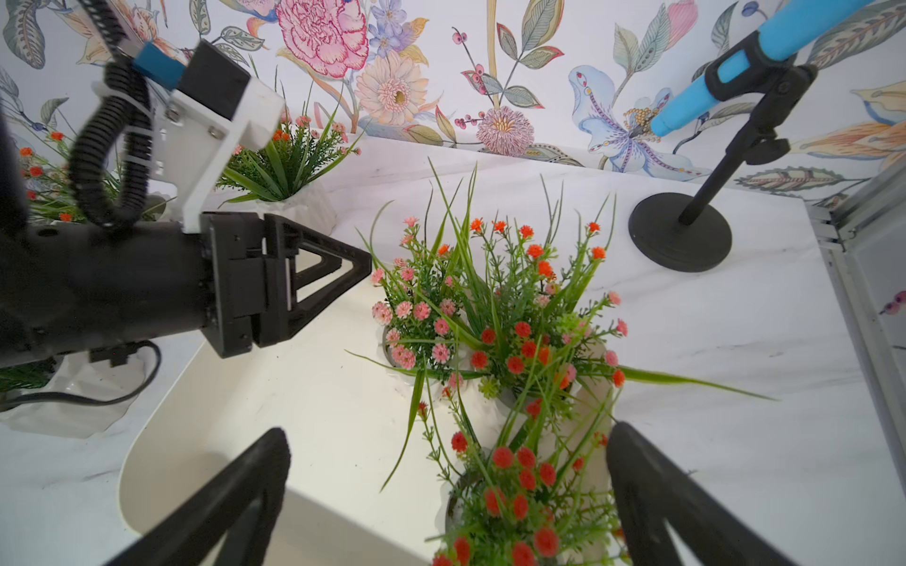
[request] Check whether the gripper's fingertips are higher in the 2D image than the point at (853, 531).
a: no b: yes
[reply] b
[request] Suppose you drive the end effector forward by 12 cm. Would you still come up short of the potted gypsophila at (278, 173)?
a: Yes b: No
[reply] a
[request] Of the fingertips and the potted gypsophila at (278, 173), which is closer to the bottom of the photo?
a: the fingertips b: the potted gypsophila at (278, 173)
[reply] a
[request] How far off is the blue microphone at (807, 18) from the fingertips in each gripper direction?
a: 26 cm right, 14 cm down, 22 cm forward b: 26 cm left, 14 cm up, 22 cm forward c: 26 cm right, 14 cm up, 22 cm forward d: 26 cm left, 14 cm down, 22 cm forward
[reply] c
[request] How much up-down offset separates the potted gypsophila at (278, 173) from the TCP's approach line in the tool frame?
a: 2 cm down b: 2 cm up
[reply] b
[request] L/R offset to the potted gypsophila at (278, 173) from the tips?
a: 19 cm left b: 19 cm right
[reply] a
